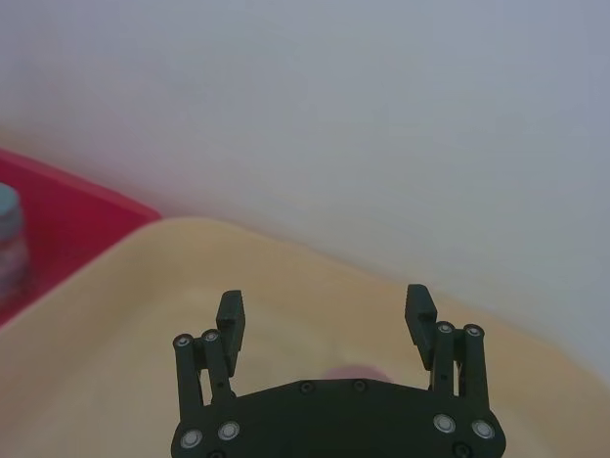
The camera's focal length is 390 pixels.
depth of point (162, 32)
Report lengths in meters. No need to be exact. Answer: Looks like 0.29 meters.
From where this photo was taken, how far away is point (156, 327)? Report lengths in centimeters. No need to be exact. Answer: Somewhere near 29 centimeters.
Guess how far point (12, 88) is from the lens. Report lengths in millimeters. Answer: About 384 millimeters from the camera.
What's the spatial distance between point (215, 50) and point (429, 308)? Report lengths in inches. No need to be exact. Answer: 9 inches or so.
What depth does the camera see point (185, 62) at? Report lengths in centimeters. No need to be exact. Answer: About 29 centimeters from the camera.
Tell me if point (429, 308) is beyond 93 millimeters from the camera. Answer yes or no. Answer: yes
